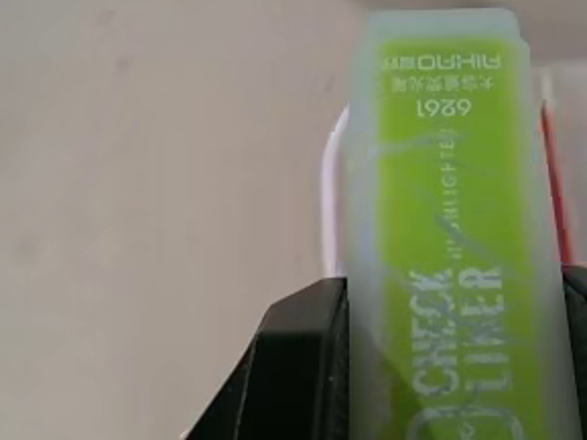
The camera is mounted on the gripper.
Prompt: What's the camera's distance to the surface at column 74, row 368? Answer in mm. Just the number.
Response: 147

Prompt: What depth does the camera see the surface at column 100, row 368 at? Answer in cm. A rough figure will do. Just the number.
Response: 15

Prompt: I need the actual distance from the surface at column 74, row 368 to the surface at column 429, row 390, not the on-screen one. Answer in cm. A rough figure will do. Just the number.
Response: 8

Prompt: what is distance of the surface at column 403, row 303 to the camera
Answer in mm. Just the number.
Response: 88

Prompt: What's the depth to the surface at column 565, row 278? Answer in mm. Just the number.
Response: 91

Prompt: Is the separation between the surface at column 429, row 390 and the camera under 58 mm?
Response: No

